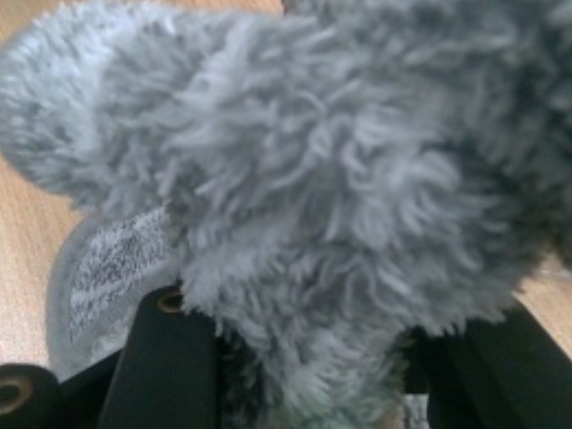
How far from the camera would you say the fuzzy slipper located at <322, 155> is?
6 cm.
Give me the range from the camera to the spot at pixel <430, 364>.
8 cm.
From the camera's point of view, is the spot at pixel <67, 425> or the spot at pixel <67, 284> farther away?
The spot at pixel <67, 284>.
